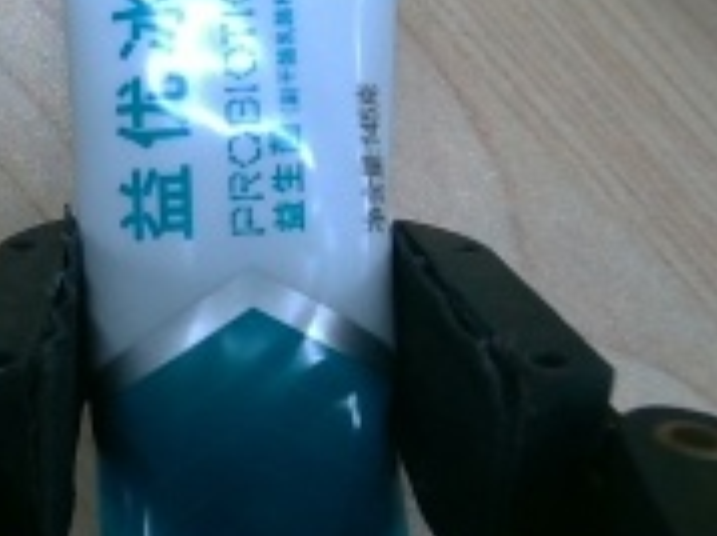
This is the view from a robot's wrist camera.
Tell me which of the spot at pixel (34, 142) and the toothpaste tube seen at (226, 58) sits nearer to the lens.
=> the toothpaste tube seen at (226, 58)
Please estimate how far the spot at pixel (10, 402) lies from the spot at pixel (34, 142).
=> about 5 centimetres
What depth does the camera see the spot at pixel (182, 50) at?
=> about 8 centimetres
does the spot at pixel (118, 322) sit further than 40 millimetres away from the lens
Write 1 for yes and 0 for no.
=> 1
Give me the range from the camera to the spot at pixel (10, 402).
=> about 6 centimetres
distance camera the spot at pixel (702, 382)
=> about 12 centimetres
